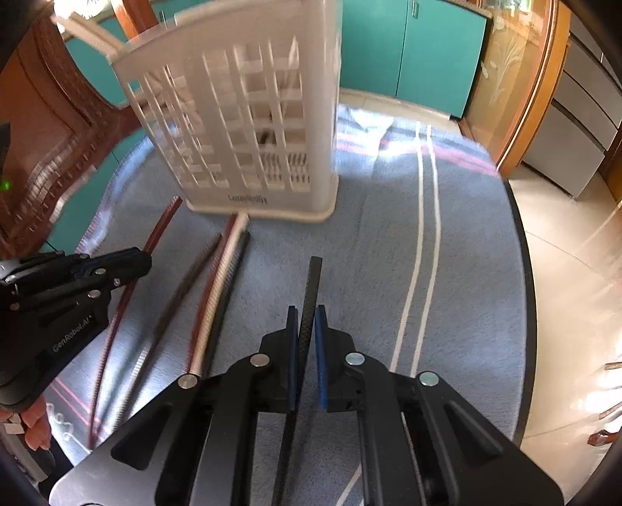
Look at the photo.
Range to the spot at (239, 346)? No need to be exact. 13cm.
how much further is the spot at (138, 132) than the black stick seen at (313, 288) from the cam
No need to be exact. 6cm.
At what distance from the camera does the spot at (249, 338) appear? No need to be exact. 14cm.
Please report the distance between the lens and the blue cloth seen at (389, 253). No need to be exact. 16cm.
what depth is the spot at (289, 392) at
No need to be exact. 7cm.
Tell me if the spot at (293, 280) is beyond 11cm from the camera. Yes.
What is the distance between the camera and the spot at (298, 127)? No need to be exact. 12cm.
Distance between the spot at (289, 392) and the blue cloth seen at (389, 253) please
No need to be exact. 12cm.
